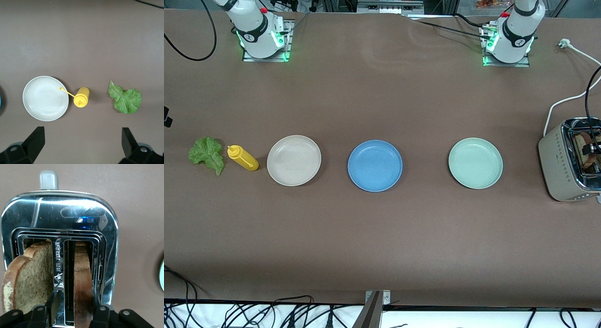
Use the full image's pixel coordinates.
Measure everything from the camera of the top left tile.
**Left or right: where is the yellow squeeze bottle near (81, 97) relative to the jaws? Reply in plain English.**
To center on the yellow squeeze bottle near (81, 97), the arm must translate left.

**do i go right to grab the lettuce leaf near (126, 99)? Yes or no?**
yes

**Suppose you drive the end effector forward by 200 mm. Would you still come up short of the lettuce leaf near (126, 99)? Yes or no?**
yes

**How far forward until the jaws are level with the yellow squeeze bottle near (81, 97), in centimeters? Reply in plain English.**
The gripper's remaining advance to be level with the yellow squeeze bottle near (81, 97) is 26.8 cm.

